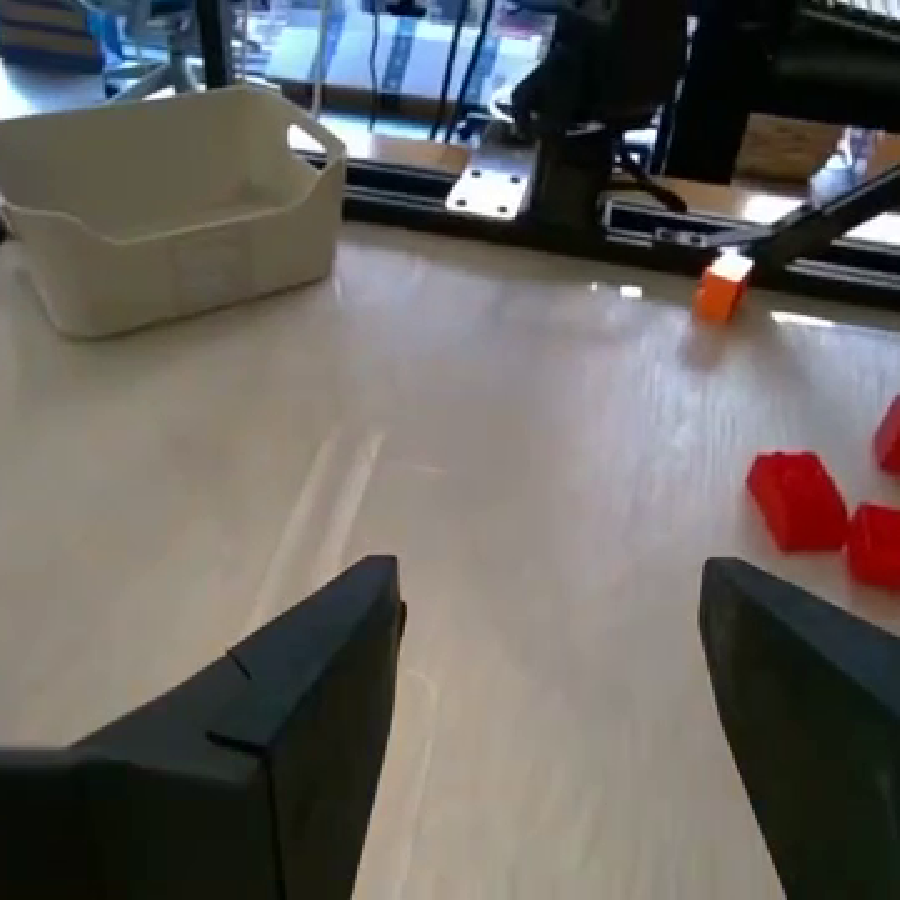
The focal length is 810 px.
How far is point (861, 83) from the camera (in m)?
0.778
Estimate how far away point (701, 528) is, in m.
0.385
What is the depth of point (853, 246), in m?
0.584
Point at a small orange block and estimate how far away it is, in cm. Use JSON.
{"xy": [723, 296], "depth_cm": 51.4}
